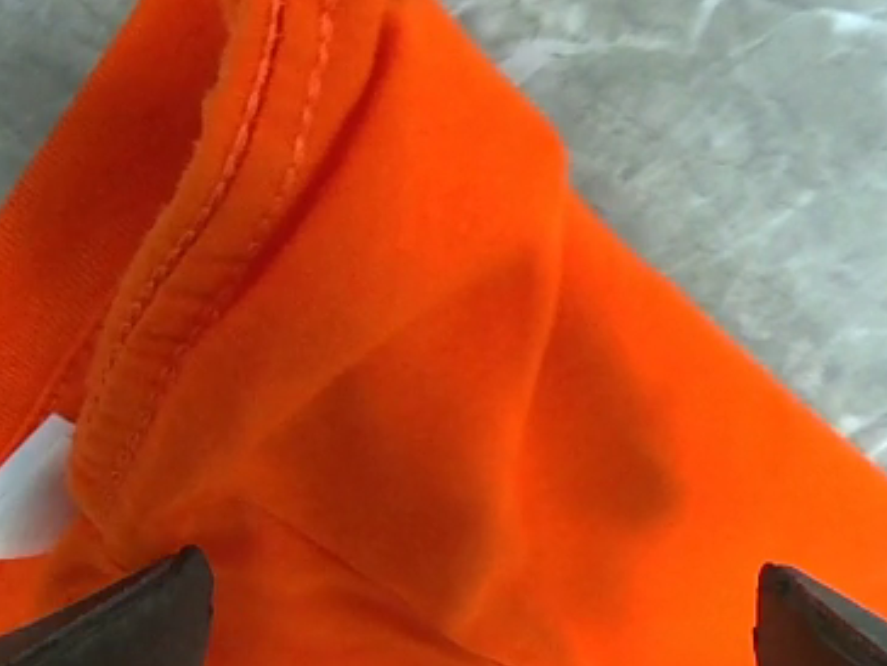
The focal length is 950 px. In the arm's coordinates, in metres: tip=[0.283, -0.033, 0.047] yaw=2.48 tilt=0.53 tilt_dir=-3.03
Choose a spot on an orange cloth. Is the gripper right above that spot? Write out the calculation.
Orange cloth: at (484, 484)
Going straight down, the gripper lands at: (447, 530)
Error right in the image ≈ 0.006 m
Error up in the image ≈ 0.010 m
Image right, in the arm's axes = (cos(yaw), sin(yaw)) = (cos(2.48), sin(2.48)) = (-0.789, 0.614)
Image up, in the arm's axes = (-sin(yaw), cos(yaw)) = (-0.614, -0.789)
Move = error right * image right + error up * image up = 0.006 * (-0.789, 0.614) + 0.010 * (-0.614, -0.789) = (-0.011, -0.004) m
Goal = tip + move = (0.283, -0.033) + (-0.011, -0.004) = (0.272, -0.037) m
Length of the move = sqrt((-0.011)^2 + (-0.004)^2) = 0.012 m
Lined up (within 0.02 m)? 0.012 < 0.02, so yes
